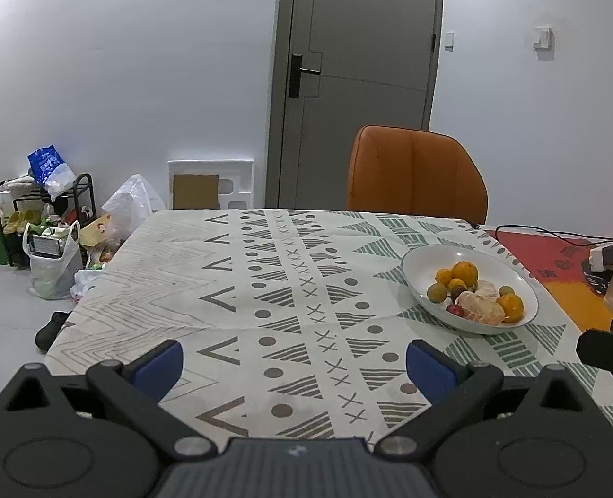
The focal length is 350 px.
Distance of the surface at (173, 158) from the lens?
172.3 centimeters
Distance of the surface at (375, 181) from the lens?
90.0 centimeters
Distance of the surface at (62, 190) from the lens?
150.0 centimeters
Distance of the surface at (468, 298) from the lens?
41.0 centimeters
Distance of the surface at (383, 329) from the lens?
39.5 centimeters
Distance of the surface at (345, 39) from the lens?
157.8 centimeters
